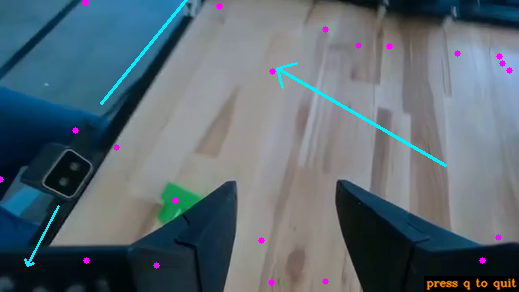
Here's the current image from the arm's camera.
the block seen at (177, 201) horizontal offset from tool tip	9.9 cm left
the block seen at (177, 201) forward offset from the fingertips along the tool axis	13.2 cm
